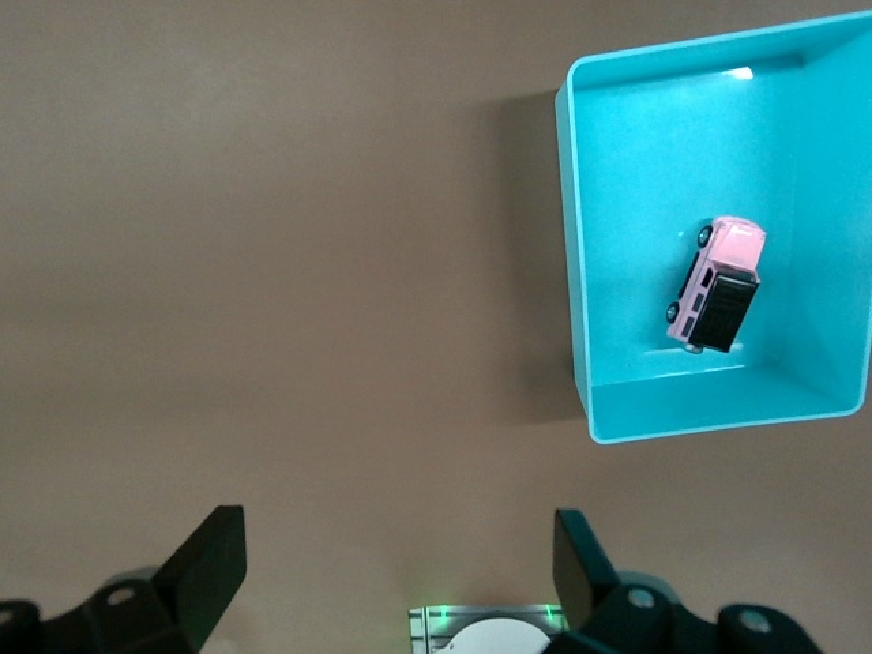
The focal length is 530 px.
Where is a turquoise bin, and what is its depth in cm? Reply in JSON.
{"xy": [745, 123], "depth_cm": 47.7}
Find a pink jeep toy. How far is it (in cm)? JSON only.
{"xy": [722, 282], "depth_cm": 47.7}
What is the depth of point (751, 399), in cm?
48.1
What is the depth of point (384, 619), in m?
0.657
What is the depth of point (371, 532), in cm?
61.8
